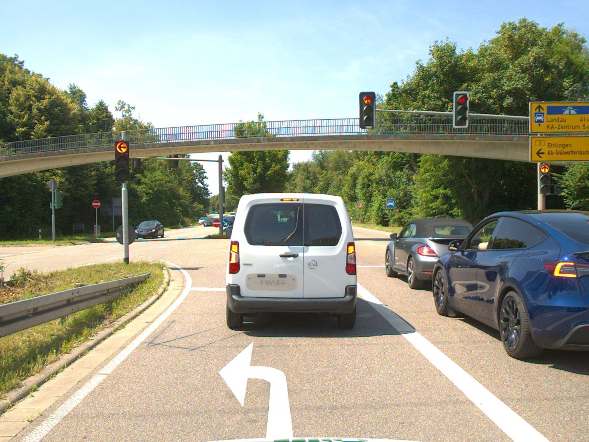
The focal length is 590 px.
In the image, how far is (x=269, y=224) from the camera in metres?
7.72

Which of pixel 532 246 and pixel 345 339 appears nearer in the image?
pixel 532 246

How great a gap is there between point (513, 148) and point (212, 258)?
21548mm

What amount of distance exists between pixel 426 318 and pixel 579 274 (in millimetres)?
3450

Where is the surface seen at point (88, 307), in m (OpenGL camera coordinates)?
(-2.89, -1.15, -8.34)

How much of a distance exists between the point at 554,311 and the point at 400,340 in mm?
2026

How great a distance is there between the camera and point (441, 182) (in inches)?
1895

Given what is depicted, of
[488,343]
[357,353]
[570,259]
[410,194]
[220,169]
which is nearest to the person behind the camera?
[570,259]

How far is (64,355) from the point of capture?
627 cm

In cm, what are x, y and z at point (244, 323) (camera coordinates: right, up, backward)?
(-68, -132, -808)

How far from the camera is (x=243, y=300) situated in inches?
300

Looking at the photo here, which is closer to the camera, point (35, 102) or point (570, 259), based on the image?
point (570, 259)

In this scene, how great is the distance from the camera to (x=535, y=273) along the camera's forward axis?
631cm

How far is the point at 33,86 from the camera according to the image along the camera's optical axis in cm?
5936

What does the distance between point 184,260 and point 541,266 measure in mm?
15844

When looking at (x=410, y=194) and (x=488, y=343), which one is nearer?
(x=488, y=343)

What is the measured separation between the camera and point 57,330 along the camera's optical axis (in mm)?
7423

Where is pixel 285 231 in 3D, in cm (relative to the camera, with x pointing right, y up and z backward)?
(-11, -13, -775)

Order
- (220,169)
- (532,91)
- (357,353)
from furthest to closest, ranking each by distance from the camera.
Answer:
(220,169), (532,91), (357,353)

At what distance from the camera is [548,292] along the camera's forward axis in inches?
238

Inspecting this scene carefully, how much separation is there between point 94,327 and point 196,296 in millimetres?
3466

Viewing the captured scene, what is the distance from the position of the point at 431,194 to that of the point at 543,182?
853 cm

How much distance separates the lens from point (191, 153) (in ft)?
137
